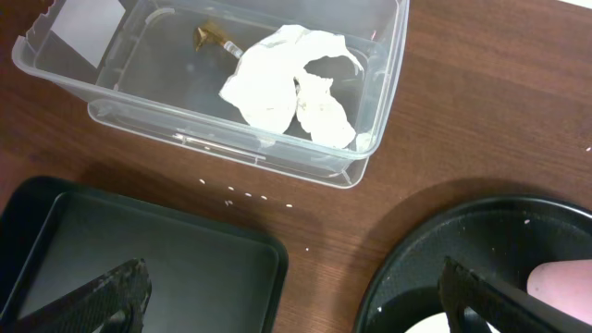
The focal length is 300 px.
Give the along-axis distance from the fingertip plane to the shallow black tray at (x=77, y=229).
7.2 inches
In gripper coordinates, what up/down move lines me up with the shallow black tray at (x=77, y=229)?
down 5.0 inches
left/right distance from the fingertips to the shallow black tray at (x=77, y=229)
left 9.2 inches
